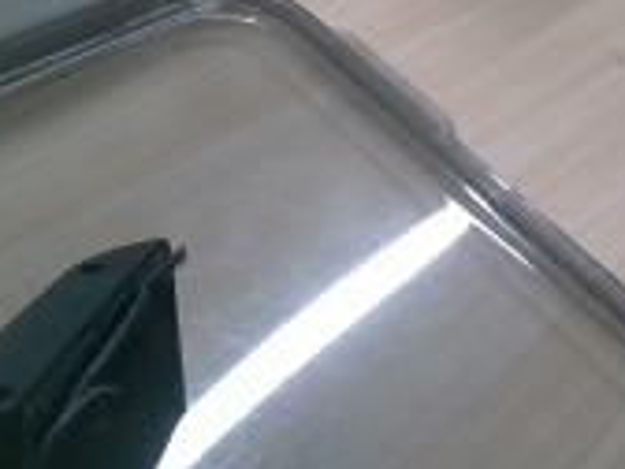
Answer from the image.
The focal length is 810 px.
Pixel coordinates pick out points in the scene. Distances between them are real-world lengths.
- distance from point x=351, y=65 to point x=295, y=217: 0.050 m
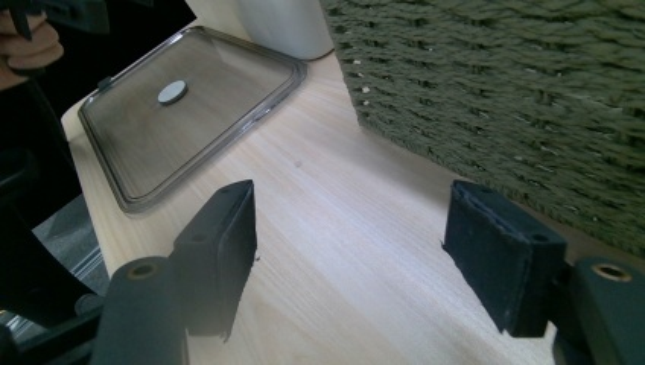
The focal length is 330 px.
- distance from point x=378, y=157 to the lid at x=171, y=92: 0.273 m
